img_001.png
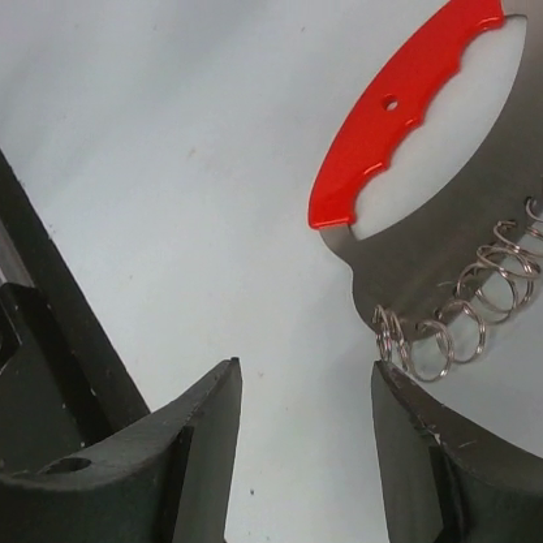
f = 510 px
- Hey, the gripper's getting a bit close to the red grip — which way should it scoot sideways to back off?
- left
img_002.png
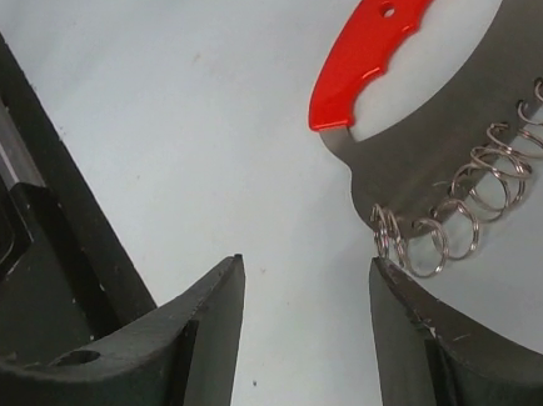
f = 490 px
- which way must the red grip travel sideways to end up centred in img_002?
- left
